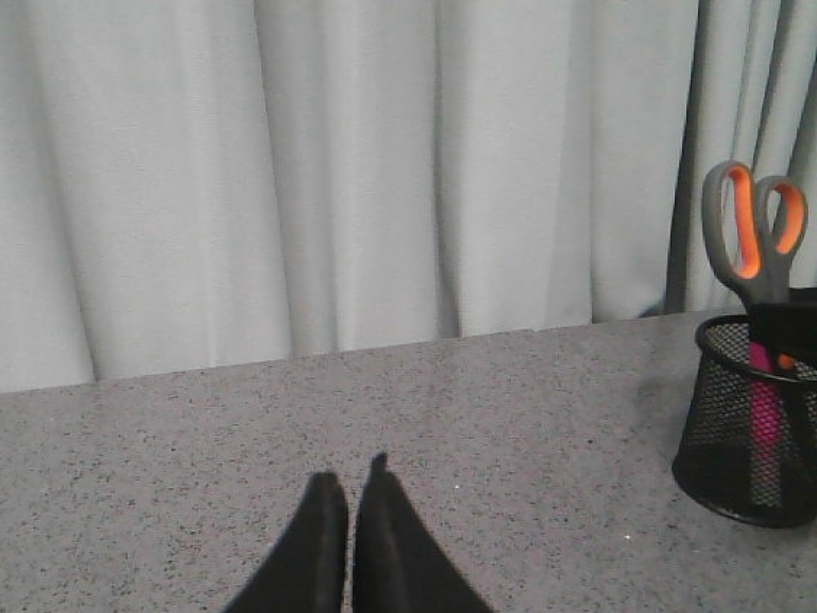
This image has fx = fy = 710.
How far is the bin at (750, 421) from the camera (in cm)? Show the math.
Actual size ≈ 12.3 cm
Edges: (744, 315), (744, 520)
Size in pixels = 520 - 315 = 205 px
Distance from the camera = focal length × actual size / size in pixels = 710 × 12.3 / 205 = 42.6 cm
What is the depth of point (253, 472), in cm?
45.8
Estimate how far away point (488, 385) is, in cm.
56.0
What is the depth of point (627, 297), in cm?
70.9
